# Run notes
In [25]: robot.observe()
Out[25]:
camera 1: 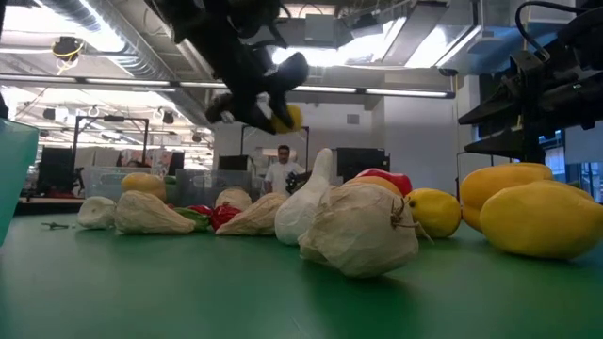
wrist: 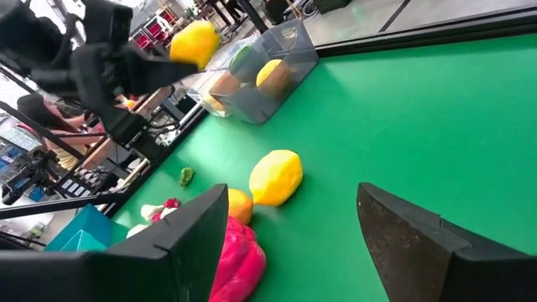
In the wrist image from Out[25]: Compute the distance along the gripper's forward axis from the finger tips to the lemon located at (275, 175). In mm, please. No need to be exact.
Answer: 182 mm
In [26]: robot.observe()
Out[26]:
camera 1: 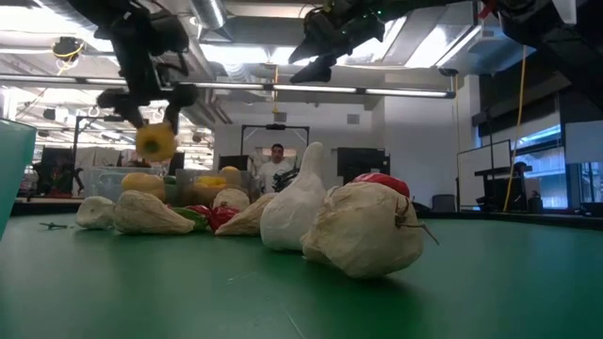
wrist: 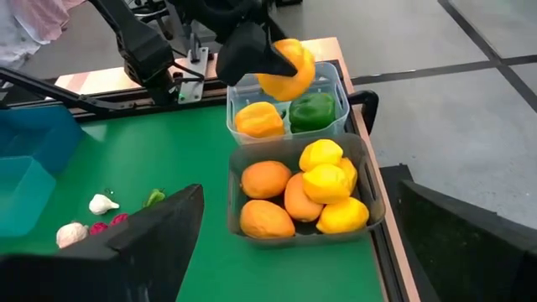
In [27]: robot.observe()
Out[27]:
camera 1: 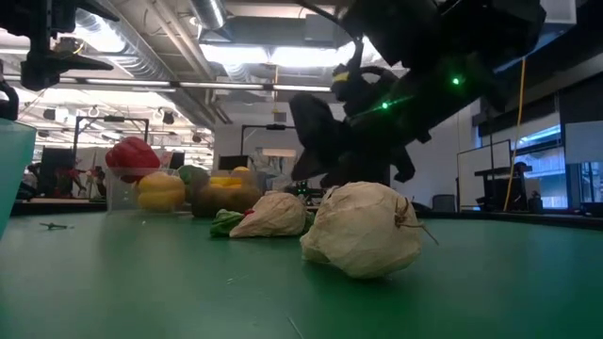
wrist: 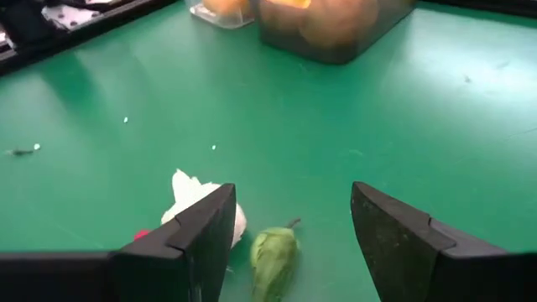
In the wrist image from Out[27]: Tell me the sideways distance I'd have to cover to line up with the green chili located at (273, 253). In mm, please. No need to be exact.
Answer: 8 mm left
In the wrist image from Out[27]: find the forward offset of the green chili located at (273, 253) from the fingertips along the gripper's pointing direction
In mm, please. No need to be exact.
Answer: 15 mm
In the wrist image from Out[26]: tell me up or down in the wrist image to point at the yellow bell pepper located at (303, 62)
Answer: up
